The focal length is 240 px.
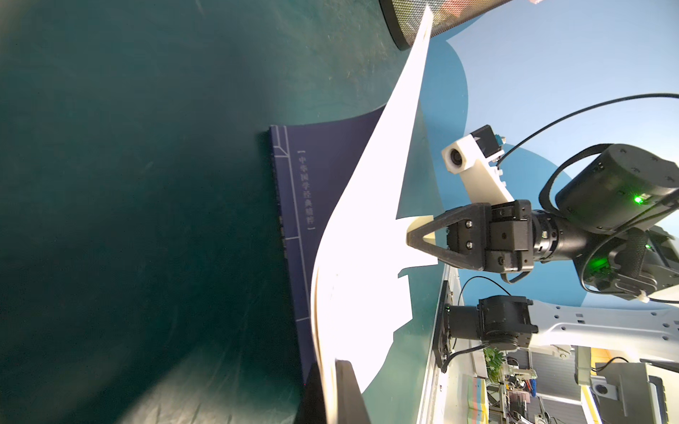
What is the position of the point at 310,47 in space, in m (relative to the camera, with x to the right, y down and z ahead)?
(-0.024, -0.127, 0.202)

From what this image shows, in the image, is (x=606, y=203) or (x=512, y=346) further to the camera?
(x=512, y=346)

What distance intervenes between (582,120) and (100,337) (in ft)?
2.543

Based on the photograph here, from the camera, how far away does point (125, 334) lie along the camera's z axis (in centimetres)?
8.3

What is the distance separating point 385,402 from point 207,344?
8.60 inches

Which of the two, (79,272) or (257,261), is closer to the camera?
(79,272)

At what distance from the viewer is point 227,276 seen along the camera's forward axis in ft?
0.384

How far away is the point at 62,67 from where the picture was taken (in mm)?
79

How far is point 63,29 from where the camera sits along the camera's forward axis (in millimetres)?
81

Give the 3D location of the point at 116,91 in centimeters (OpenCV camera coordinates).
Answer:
(-8.4, -4.2, 9.1)

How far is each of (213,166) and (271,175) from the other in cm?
3.5

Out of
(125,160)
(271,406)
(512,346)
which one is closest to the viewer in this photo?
(125,160)

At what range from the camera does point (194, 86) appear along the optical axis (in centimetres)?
11.6

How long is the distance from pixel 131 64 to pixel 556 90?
0.711 m

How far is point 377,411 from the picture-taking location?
0.742 ft

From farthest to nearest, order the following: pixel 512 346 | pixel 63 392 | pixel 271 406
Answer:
pixel 512 346 → pixel 271 406 → pixel 63 392

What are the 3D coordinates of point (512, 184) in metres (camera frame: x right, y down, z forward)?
(0.432, -0.063, 0.606)

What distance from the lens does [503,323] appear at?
1.412ft

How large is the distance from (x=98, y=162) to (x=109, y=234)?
0.024 metres

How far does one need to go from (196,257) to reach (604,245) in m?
0.368

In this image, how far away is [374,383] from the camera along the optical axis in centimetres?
22.9

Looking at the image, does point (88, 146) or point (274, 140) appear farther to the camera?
point (274, 140)

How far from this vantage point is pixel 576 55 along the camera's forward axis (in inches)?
19.46
